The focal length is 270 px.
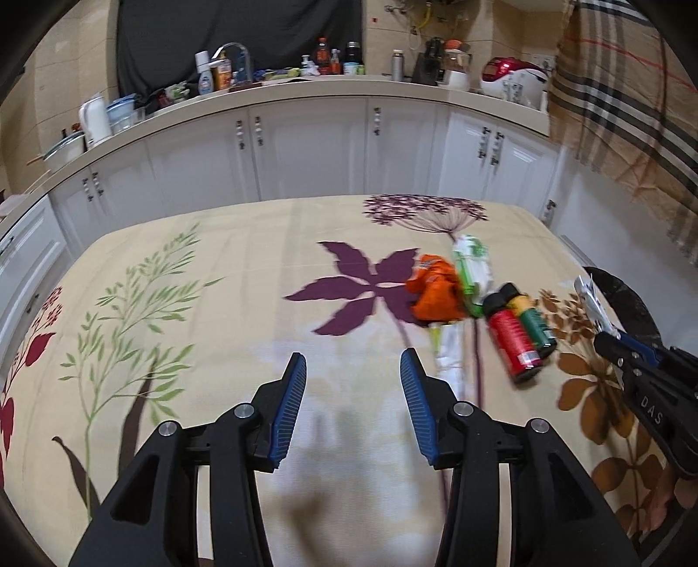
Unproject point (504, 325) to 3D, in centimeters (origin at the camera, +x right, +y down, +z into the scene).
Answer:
(10.7, 2.3, 16.7)

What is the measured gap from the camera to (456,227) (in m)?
0.29

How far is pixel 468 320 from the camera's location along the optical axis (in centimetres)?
19.4

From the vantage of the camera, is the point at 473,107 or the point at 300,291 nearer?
the point at 300,291

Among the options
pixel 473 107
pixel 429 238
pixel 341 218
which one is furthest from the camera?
pixel 473 107

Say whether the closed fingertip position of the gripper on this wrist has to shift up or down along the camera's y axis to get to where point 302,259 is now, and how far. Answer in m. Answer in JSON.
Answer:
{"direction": "up", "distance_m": 0.066}

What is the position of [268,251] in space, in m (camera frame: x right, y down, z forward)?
(-0.085, -0.041, 0.257)

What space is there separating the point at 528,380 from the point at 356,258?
18.2 cm

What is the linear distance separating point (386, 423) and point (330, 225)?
0.710 feet

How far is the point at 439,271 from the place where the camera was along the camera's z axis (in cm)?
17.5

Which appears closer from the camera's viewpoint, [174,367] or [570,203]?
[174,367]

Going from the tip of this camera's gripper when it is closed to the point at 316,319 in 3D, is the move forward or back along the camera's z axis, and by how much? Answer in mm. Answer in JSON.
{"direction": "forward", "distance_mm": 64}

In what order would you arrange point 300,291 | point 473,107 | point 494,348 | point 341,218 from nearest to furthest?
point 494,348, point 300,291, point 341,218, point 473,107

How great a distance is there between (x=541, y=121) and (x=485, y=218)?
488 mm

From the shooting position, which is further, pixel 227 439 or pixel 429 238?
pixel 429 238

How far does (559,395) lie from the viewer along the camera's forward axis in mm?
141

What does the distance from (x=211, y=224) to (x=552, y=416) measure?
15.82 inches

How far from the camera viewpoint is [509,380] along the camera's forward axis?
156mm

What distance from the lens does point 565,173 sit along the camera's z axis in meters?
0.47

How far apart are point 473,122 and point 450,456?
103.8cm

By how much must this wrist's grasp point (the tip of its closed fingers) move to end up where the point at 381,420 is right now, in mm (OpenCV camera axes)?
(17, 39, 11)

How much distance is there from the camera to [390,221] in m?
0.29

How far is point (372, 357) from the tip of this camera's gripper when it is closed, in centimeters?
4.4

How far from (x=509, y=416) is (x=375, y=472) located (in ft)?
0.30

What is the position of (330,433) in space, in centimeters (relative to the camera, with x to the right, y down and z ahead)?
(-1.3, 8.0, 13.6)

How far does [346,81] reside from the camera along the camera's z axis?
2.377 feet

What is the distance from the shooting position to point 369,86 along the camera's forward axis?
749 mm
